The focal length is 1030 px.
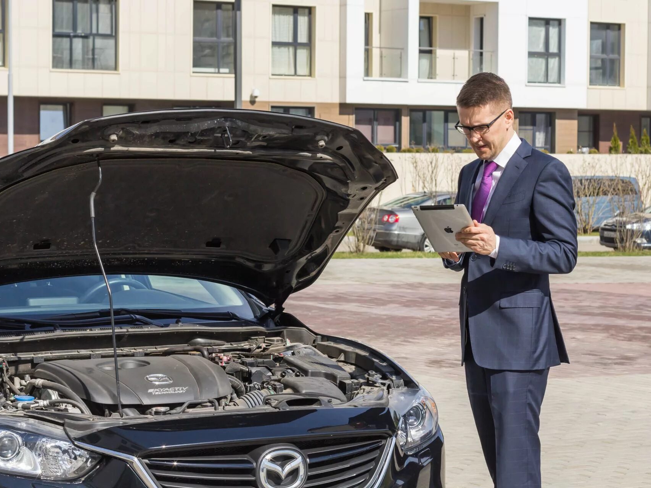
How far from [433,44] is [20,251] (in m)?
37.1

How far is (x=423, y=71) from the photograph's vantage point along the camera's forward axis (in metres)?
39.5

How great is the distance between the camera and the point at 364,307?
46.4 ft

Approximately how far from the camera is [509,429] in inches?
159

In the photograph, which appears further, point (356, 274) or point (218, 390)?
point (356, 274)

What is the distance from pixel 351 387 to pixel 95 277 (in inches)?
60.7

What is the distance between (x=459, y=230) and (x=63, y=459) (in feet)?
5.43

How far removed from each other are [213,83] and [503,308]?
32770mm

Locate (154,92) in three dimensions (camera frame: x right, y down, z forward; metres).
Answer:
(-5.90, -5.22, 35.27)

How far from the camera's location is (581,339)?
11522mm

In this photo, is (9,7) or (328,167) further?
(9,7)

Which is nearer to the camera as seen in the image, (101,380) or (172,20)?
(101,380)

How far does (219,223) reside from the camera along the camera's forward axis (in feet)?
16.5

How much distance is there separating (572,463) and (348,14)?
32.1 meters

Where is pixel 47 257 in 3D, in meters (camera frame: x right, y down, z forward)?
(-1.30, 0.06, 4.78)

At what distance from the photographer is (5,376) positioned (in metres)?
4.10

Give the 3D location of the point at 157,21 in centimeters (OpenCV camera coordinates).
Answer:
(-576, -762, 3508)

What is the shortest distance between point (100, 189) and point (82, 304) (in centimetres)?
73

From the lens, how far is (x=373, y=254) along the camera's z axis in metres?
22.6

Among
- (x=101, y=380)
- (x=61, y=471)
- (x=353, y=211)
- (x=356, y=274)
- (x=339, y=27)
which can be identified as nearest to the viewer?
(x=61, y=471)

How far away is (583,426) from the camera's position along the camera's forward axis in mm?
7248

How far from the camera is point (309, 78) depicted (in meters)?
37.2

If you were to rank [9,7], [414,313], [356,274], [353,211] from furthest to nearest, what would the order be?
[9,7] > [356,274] > [414,313] > [353,211]
